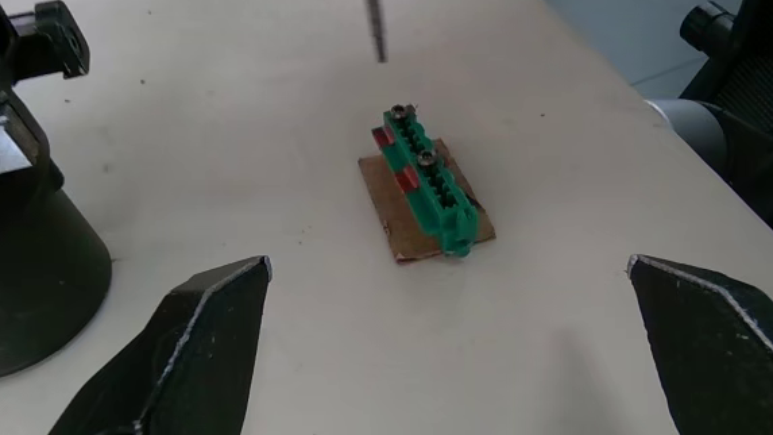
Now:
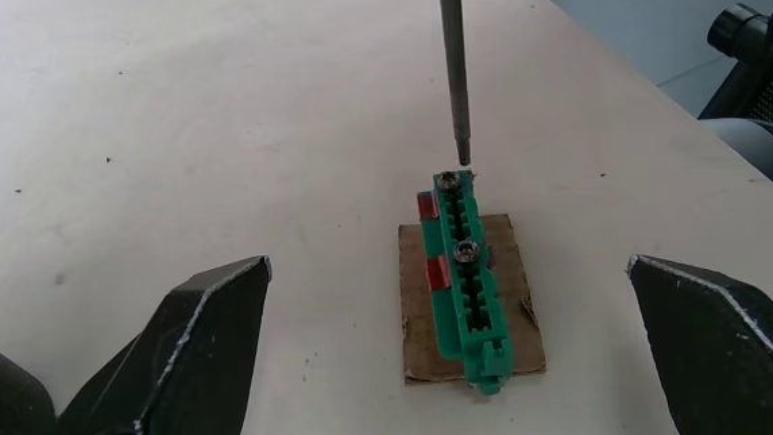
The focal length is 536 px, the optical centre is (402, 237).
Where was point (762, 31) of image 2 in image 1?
[728, 28]
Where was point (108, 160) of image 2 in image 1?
[142, 81]
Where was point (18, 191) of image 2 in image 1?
[67, 101]
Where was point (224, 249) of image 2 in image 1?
[242, 152]
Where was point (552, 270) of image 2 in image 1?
[499, 179]
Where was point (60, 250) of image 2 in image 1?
[105, 147]
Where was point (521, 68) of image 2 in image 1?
[492, 30]
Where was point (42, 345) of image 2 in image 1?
[96, 213]
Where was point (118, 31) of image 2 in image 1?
out of view
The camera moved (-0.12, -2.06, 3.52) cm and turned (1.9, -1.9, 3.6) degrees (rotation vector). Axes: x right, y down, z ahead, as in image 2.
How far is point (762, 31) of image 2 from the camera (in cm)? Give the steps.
Same point in image 1: (728, 28)
Lens distortion: too large to triangulate
Depth by eye: about 42.3 cm
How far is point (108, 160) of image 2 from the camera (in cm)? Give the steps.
Same point in image 1: (142, 81)
Lens distortion: small
With the camera's turn undone = (142, 81) rotated by (-1.9, 1.9, -3.6) degrees = (157, 118)
Parallax in x = 157 - 108 = 49 px
Pixels from centre = 157 - 402 = -245 px
Depth = (focal length * move right - pixels from centre * move ahead) / parallax = (536 * (-0.12) - (-245) * 3.52) / 49 = (-64.32 - (-862.4)) / 49 = 798.08 / 49 = 16.3 cm
